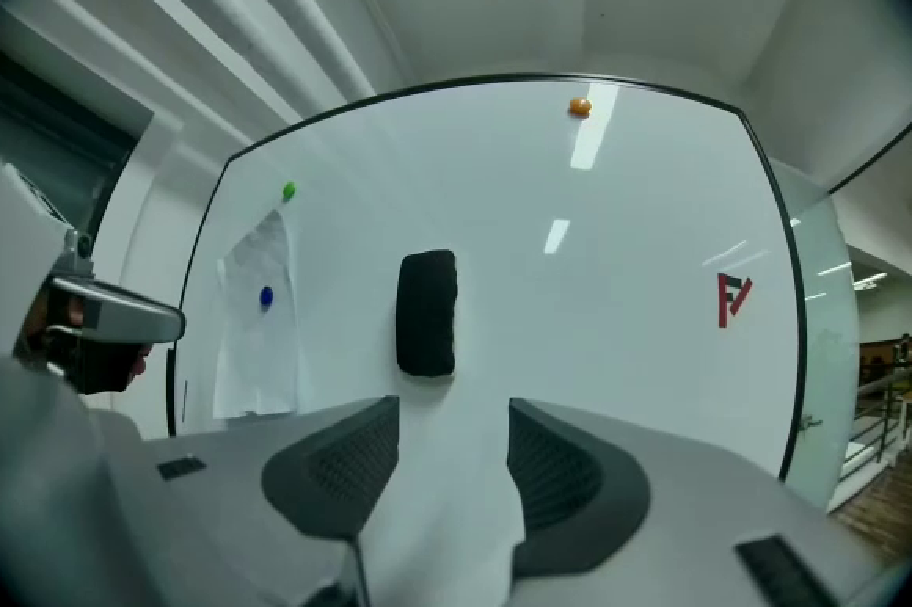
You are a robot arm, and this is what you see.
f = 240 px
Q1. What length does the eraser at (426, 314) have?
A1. 0.113 m

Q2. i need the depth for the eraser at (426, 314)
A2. 0.202 m

